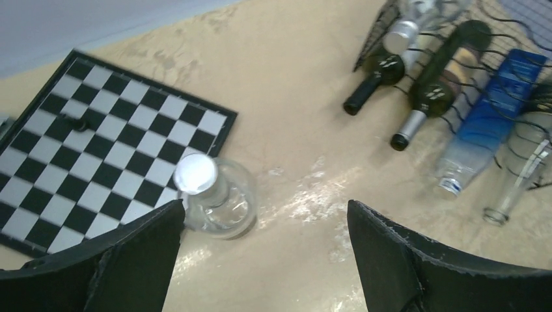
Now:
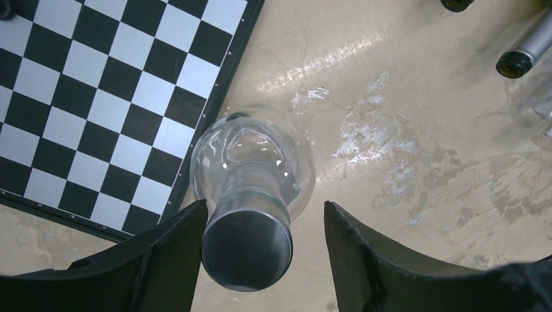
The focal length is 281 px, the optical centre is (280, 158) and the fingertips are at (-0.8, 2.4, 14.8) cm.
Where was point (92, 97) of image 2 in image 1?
[118, 175]
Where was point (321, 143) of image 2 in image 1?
[281, 207]
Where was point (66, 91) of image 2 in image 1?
[103, 171]
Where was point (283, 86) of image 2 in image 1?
[251, 168]
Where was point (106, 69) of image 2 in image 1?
[132, 157]
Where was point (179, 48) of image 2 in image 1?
[181, 144]
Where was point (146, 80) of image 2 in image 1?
[156, 163]
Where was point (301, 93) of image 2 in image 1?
[263, 172]
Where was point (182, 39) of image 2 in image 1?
[184, 139]
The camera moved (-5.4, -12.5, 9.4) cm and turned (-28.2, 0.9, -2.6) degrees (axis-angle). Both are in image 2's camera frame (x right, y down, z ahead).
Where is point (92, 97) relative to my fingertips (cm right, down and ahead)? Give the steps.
Same point in image 1: (118, 175)
Lens distortion: small
With the camera's turn undone = (118, 175) rotated by (28.2, -0.9, 2.6) degrees = (97, 19)
Disparity in y = 19 - 97 = -78 px
Pixels from centre = 19 - 158 = -139 px
Depth = (focal length · move down - pixels from centre · move ahead) / disparity = (281 · (-12.5) - (-139) · 9.4) / (-78) = (-3512.5 - (-1306.6)) / (-78) = -2205.9 / (-78) = 28.3 cm
Right of the camera ≈ -19.3 cm
Down from the camera ≈ -6.2 cm
From the fingertips = (right, down, depth) - fingertips = (-19.3, -6.2, 28.3) - (-0.8, 2.4, 14.8) = (-18.5, -8.6, 13.5) cm
Would closing now pinch that exact spot? no
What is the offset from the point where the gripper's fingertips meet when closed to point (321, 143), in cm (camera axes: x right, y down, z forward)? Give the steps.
Same point in image 1: (281, 207)
Lens distortion: small
With the camera's turn undone = (281, 207) rotated by (28.2, -0.9, 2.6) degrees = (277, 65)
Disparity in y = 65 - 143 = -78 px
Pixels from centre = 65 - 158 = -93 px
Depth = (focal length · move down - pixels from centre · move ahead) / disparity = (281 · (-12.5) - (-93) · 9.4) / (-78) = (-3512.5 - (-874.2)) / (-78) = -2638.3 / (-78) = 33.8 cm
Right of the camera = (x - centre x) · depth / focal length = (321 - 280) · 33.8 / 281 = 4.9 cm
Down from the camera = (y - centre y) · depth / focal length = (143 - 158) · 33.8 / 281 = -1.8 cm
From the fingertips = (right, down, depth) - fingertips = (4.9, -1.8, 33.8) - (-0.8, 2.4, 14.8) = (5.7, -4.2, 19.0) cm
Would closing now pinch that exact spot? no
